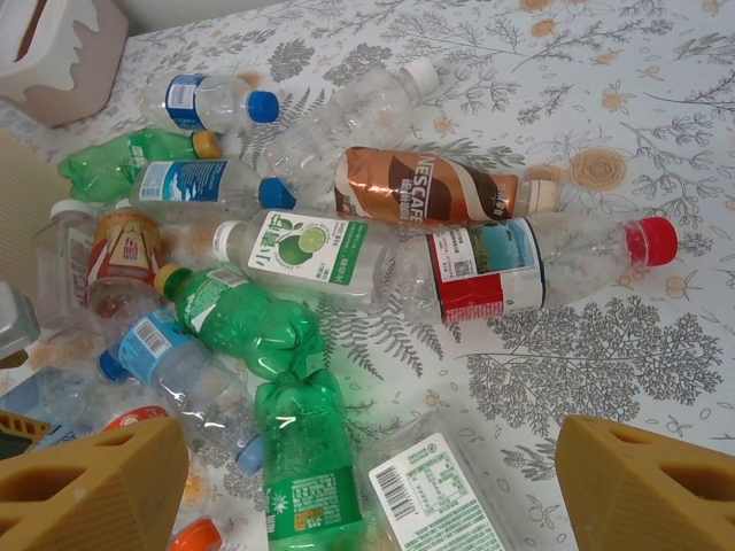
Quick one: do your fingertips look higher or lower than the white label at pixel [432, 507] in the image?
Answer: Higher
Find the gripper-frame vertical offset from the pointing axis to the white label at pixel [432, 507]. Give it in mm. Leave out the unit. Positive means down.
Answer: 163
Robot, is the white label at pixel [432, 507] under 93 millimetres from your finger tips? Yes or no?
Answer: No
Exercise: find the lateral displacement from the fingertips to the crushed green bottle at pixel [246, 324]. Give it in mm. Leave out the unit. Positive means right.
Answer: -89
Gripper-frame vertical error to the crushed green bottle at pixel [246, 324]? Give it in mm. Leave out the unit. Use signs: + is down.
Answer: 106
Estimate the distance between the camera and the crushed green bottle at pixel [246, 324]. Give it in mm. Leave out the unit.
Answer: 328
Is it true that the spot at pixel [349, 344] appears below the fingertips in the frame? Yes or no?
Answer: No
